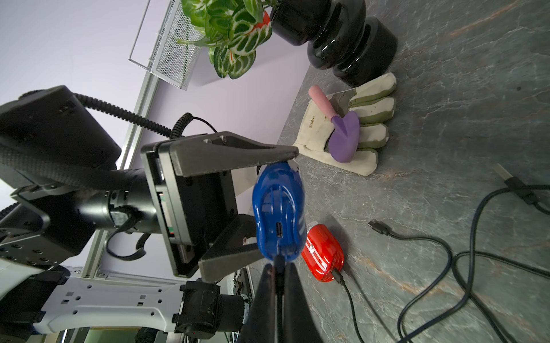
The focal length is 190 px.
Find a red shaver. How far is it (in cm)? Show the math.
Location: (321, 253)
Opposite edges: (305, 261), (337, 241)
Size in pixels = √((337 - 305)² + (261 - 241)²) = 38 px
Actual size ≈ 5.3 cm
Depth = focal length · actual size / size in pixels = 190 · 5.3 / 38 = 26.5 cm
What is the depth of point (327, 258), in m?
0.244
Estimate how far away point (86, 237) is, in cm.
16.8
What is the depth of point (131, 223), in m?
0.150
